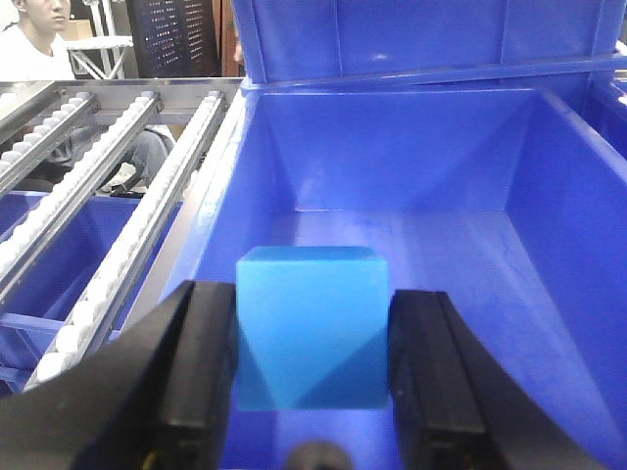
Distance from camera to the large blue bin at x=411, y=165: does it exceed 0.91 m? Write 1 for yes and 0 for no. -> 0
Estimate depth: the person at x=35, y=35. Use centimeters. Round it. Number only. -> 175
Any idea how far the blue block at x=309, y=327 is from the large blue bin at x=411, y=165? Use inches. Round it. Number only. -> 21
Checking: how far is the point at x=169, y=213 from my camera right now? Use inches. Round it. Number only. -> 29
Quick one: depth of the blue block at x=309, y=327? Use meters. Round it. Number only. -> 0.11
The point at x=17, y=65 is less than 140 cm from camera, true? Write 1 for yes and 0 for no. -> 0
